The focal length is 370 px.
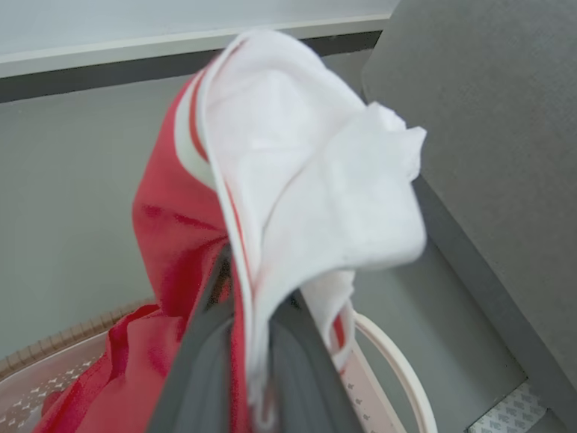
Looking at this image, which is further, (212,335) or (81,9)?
(81,9)

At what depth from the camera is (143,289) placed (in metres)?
0.392

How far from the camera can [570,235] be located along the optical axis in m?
0.328

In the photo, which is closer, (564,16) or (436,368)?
(564,16)

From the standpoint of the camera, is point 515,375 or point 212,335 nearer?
point 212,335

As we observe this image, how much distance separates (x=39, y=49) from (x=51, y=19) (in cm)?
4.5

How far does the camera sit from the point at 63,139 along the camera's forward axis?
1.506 feet

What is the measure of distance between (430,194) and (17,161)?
0.504 meters

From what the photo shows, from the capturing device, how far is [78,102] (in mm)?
495

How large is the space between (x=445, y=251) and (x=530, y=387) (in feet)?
0.633

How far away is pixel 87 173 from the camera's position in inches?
17.52

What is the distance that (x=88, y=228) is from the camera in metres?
0.408

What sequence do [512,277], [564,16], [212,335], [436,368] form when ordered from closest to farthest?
[212,335], [564,16], [512,277], [436,368]

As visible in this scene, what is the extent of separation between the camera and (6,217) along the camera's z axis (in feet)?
1.256

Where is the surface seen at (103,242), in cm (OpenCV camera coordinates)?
(-21.6, 3.1, 40.5)

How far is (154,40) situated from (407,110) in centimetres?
36.1

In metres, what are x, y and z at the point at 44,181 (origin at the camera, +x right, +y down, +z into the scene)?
(-0.303, -0.044, 0.421)

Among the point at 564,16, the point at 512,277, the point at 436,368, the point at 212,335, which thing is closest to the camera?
the point at 212,335

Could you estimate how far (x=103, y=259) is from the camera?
1.296ft

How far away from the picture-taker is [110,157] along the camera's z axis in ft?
1.533

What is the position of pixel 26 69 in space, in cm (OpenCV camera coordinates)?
(-34.2, -19.5, 43.8)

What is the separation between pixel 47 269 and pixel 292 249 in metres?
0.392
